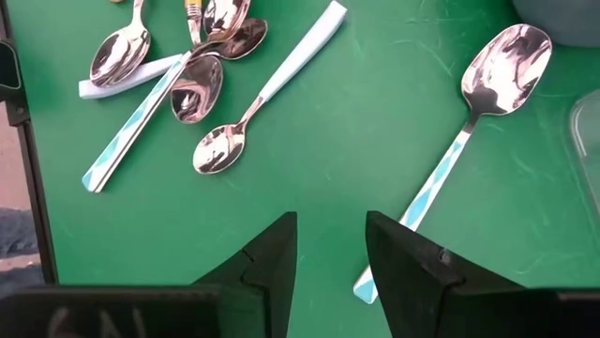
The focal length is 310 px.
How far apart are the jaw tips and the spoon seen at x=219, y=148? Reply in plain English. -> approx 13.2 centimeters
